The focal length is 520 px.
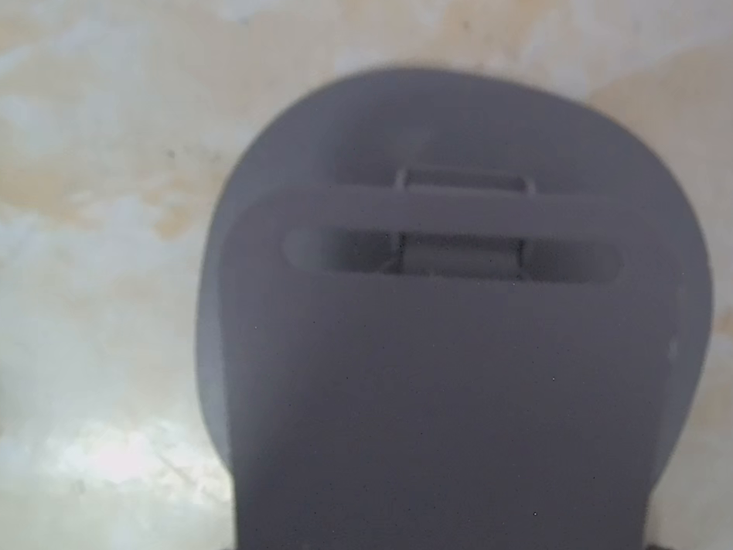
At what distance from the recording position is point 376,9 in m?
0.07

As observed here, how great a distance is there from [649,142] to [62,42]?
87mm

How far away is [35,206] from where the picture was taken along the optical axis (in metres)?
0.09

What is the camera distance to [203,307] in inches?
3.55

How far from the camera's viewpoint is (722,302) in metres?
0.07

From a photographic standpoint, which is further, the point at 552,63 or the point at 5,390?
the point at 5,390

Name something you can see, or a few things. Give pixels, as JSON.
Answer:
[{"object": "hinge", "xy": [459, 255]}, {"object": "top plate", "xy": [440, 416]}]

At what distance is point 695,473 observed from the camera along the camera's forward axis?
3.22 inches

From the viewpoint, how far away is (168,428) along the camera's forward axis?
9.7 centimetres

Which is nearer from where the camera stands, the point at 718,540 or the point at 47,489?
the point at 718,540

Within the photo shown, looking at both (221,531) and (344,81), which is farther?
(221,531)

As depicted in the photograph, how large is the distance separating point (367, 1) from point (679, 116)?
4.7 centimetres

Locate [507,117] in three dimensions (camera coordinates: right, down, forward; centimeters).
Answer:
(2.1, -2.1, 7.3)

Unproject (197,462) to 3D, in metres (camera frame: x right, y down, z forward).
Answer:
(-0.029, 0.031, 0.098)

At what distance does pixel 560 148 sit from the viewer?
7.3 cm

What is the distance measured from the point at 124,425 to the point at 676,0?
10.8 centimetres

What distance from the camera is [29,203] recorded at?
0.297 ft
